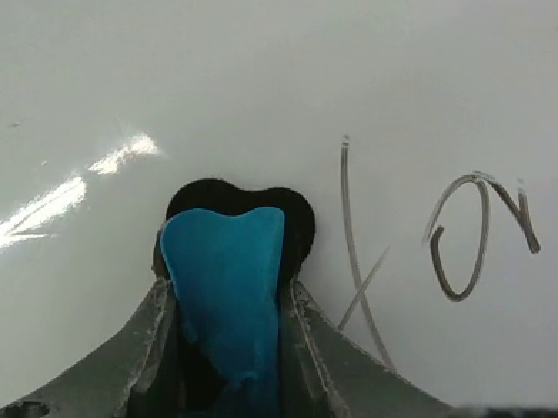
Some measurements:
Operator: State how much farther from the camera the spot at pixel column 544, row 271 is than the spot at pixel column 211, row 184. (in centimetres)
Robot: 2.9 cm
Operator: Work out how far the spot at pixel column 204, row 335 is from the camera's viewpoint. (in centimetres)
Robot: 13.1 cm
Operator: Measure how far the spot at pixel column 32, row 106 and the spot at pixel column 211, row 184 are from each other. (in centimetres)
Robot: 4.9 cm
